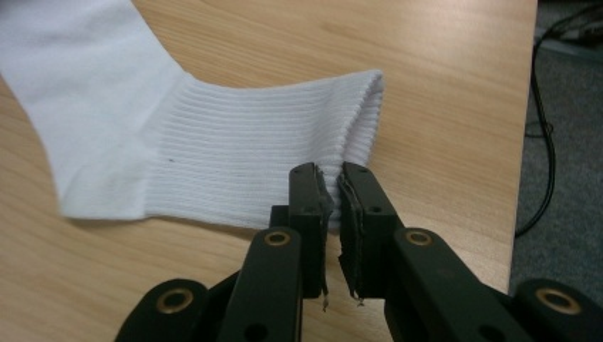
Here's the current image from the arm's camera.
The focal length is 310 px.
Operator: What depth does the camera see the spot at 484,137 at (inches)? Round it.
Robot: 6 inches
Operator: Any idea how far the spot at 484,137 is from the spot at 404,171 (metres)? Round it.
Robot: 0.04 metres
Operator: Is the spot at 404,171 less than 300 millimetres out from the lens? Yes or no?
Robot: Yes
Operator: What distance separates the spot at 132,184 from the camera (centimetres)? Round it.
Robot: 15 centimetres
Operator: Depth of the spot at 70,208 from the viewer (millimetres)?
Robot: 148 millimetres
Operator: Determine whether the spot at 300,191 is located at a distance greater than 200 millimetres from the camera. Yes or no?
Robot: No
